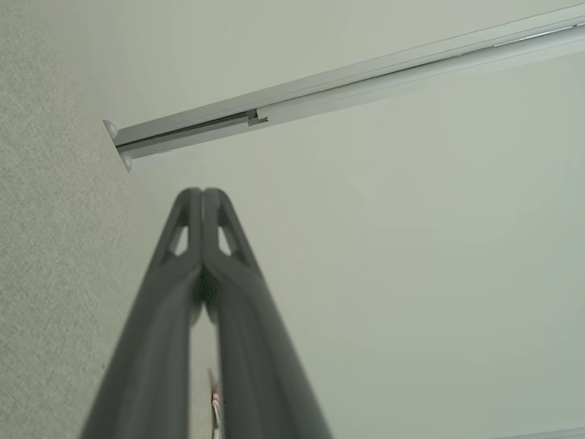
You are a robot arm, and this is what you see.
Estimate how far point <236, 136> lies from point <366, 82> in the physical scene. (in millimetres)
232 mm

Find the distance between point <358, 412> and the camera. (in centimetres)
115.4 cm

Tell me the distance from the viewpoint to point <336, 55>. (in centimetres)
65.7 cm

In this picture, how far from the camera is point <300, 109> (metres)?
0.706 m

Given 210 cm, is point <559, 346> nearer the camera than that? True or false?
True

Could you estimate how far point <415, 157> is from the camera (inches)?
30.4 in

